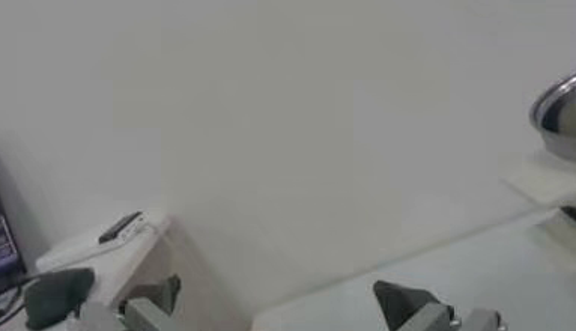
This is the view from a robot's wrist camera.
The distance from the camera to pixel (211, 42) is 70.4 cm.
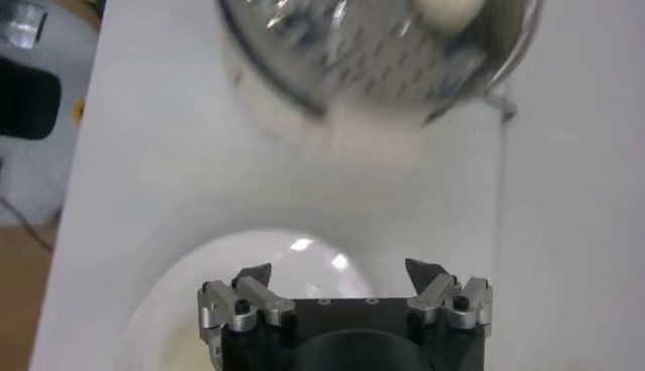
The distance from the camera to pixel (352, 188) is 47.3 cm.
